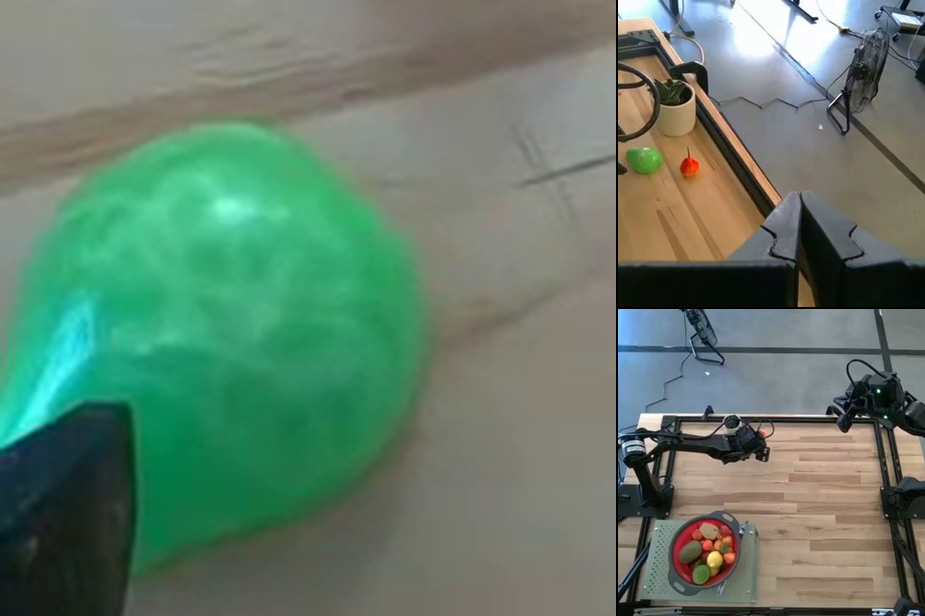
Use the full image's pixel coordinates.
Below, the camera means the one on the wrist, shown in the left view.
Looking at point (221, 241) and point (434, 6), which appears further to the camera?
point (434, 6)

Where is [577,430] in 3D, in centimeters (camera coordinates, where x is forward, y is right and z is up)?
(16.3, 3.4, -1.5)

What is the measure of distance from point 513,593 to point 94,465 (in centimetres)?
7.8

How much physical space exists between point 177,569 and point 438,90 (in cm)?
7.1

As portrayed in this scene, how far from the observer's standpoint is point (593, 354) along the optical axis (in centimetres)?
16.6

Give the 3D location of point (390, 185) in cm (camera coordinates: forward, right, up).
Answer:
(17.0, 1.1, 1.6)

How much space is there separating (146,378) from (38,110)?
0.05 m

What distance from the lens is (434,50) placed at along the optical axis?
0.573 feet

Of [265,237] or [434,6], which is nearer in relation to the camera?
[265,237]

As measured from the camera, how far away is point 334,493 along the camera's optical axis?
160mm

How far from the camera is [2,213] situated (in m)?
0.17

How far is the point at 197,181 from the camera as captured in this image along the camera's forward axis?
155 mm

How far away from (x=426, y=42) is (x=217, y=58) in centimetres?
2.8

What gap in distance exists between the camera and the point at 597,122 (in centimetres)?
17.3

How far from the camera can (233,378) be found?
14.7 centimetres

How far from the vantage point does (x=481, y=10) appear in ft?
0.58
